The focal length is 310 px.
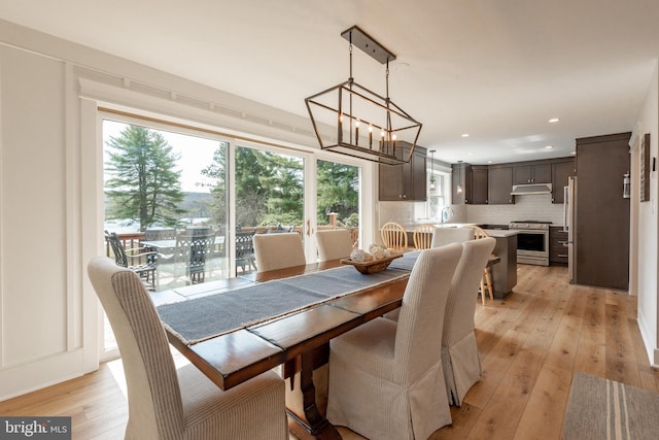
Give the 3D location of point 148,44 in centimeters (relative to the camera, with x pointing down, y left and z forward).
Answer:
(-126, 130, 225)

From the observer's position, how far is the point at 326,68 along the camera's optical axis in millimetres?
2588

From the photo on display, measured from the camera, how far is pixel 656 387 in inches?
85.2

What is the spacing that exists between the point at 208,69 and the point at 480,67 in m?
2.25

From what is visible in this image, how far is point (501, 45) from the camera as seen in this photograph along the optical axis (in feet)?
7.30

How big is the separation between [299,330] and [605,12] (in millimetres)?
2479

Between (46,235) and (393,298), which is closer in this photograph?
(393,298)

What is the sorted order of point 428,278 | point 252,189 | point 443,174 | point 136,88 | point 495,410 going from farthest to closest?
point 443,174, point 252,189, point 136,88, point 495,410, point 428,278

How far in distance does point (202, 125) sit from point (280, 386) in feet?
8.17

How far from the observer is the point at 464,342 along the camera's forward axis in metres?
2.10

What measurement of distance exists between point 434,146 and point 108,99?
4912 mm

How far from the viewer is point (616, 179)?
14.9 ft

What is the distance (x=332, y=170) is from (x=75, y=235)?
3.11 meters

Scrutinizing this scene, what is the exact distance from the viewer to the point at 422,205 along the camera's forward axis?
263 inches

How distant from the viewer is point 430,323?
1.62 meters

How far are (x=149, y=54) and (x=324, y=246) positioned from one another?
2087mm

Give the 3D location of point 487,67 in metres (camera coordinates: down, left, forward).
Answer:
(-1.25, -1.29, 2.56)

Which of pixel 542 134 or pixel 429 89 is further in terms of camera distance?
pixel 542 134

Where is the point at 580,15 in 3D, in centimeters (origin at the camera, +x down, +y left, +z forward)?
(-122, -150, 187)

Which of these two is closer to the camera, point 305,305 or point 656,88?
point 305,305

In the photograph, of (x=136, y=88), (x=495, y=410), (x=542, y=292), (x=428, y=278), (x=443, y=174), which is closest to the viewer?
(x=428, y=278)

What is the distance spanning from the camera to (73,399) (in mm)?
2035

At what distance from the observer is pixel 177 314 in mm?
1445
